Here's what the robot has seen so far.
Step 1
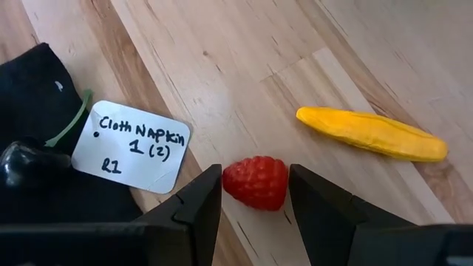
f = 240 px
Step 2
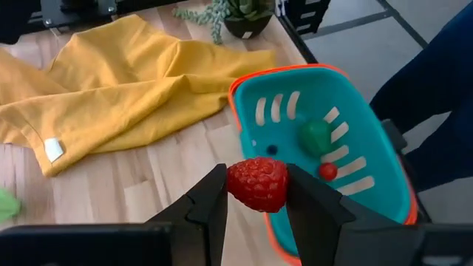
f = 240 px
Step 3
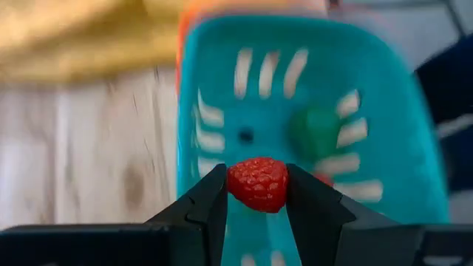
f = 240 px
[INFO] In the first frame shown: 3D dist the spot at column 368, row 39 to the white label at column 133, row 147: 13.3 cm
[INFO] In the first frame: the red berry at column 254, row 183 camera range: 9.8 cm
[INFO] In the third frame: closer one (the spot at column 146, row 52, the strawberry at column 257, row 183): The strawberry at column 257, row 183
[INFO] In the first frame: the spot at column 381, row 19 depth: 12.9 cm
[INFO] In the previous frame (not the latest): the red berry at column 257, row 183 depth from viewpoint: 9.5 cm
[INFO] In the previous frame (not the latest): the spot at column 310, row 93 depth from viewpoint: 36.2 cm
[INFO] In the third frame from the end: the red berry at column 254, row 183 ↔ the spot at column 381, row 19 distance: 11.3 cm
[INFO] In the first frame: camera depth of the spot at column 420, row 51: 12.4 cm
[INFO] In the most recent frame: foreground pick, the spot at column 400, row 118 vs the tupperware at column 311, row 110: The spot at column 400, row 118
